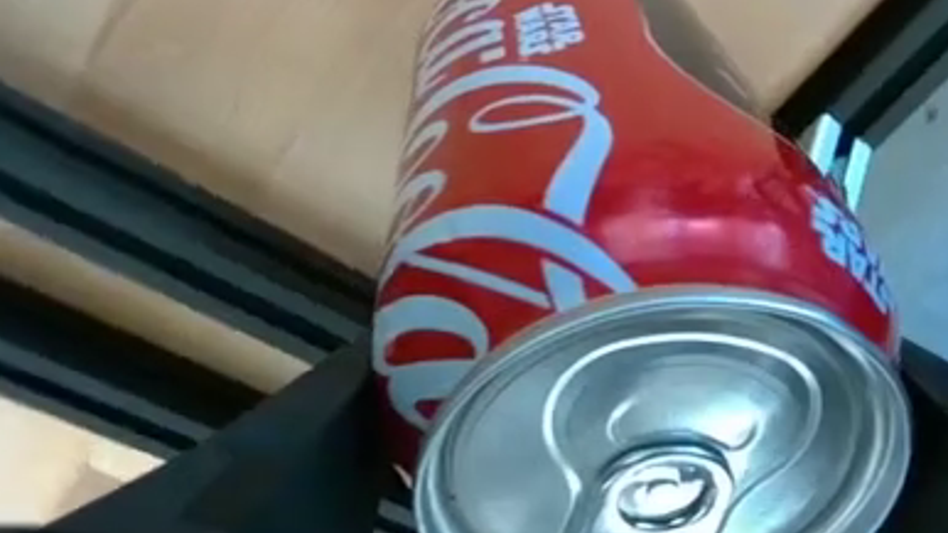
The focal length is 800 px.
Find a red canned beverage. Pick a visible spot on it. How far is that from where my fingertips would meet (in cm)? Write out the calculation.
Where the fingertips would meet: at (591, 370), depth ≈ 11.0 cm
Red canned beverage: at (639, 325), depth ≈ 7.4 cm
Forward = object depth - fingertip depth = 7.4 - 11.0 = -3.6 cm
Right of the fingertips ≈ 0.1 cm
Down from the fingertips ≈ -1.0 cm
Distance = √(forward² + right² + down²) = √((-3.6)² + 0.1² + (-1.0)²) = 3.7 cm
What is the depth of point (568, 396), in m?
0.077
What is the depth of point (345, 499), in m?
0.084
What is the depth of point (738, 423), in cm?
8.1
